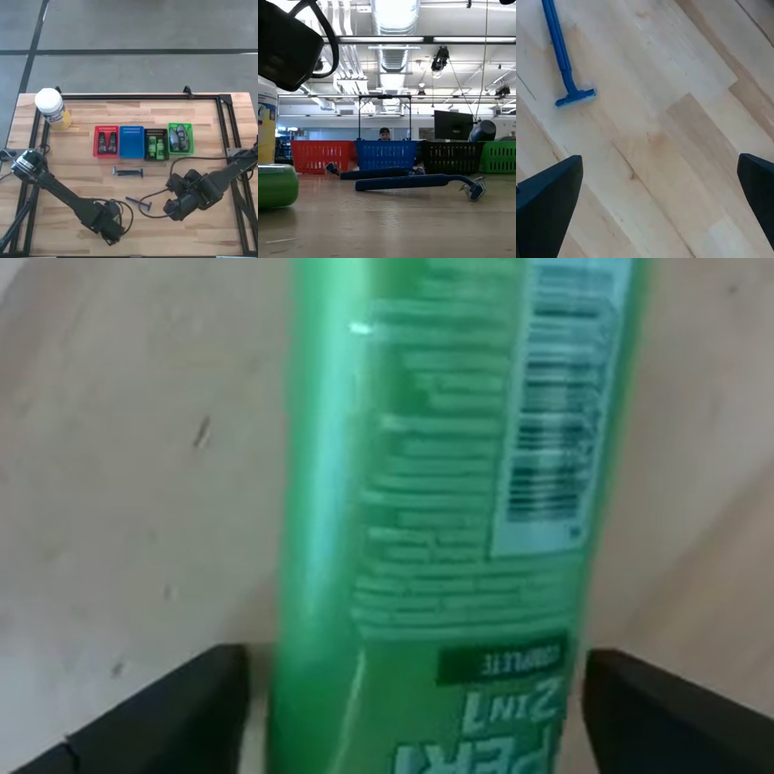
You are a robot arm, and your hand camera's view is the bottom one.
Up or down in image to aim the gripper at the green bottle near (463, 487):
Up
